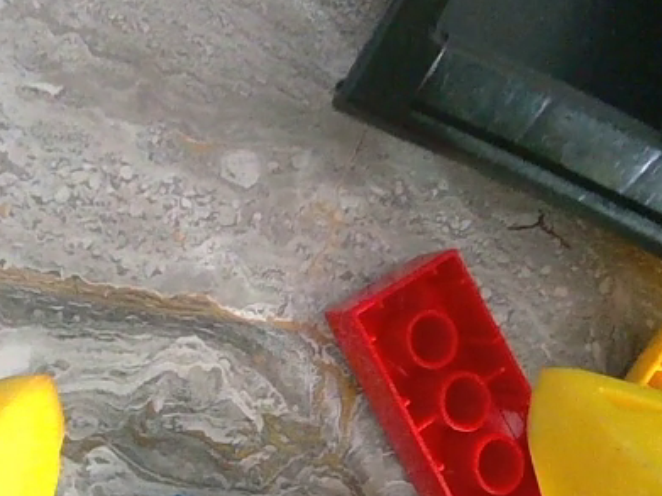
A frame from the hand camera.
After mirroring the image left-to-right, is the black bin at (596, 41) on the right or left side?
left

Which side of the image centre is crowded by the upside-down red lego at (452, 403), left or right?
right

